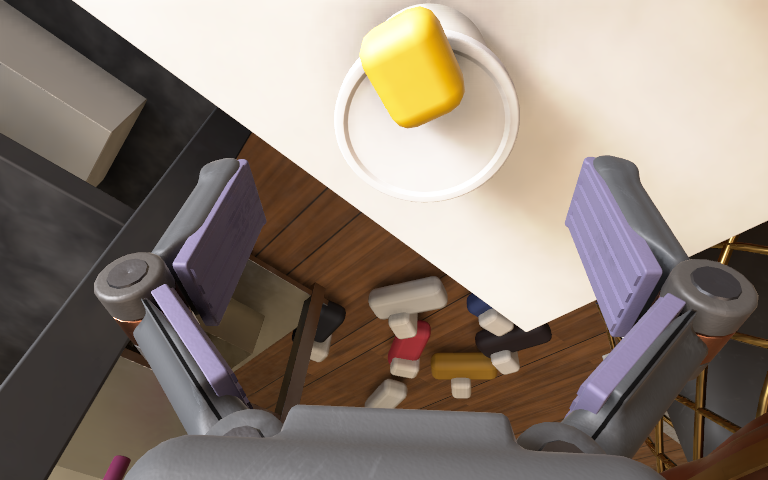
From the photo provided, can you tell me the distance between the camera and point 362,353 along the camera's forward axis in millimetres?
1905

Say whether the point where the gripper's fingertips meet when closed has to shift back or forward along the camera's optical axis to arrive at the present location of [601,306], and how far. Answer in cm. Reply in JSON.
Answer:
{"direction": "back", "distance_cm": 2.5}

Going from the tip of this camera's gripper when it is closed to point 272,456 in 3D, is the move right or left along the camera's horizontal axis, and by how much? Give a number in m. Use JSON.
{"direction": "left", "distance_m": 0.022}

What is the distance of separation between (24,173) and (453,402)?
2.117m

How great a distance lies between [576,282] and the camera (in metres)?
0.407

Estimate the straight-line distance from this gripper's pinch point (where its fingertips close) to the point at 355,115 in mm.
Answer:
103

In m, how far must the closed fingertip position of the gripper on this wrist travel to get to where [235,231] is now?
0.053

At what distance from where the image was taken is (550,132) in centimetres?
30.7

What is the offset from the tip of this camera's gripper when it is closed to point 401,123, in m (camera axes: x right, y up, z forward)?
(-0.001, 0.037, 0.061)

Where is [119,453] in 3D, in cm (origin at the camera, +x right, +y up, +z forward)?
(-89.7, -72.4, 148.7)

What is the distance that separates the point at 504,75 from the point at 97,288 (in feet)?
0.595

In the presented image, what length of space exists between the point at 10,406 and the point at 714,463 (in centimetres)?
50.6

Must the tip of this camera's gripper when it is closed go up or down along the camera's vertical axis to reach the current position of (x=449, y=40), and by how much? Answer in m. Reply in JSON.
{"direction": "up", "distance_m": 0.073}

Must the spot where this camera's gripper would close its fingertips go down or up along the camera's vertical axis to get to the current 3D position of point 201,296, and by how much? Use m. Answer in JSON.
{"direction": "down", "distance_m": 0.029}

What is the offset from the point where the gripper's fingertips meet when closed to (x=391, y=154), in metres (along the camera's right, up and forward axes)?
(-0.004, 0.031, 0.103)

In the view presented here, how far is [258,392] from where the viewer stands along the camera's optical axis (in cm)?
222.6

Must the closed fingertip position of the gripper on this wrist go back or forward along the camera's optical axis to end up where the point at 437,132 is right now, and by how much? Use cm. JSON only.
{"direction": "forward", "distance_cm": 9.2}

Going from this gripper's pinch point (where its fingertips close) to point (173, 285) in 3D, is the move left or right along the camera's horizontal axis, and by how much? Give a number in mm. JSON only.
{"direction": "left", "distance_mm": 57}

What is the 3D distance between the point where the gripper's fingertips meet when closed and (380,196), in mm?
222

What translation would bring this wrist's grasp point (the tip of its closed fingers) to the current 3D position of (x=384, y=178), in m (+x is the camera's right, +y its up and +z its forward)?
(-0.008, 0.019, 0.114)
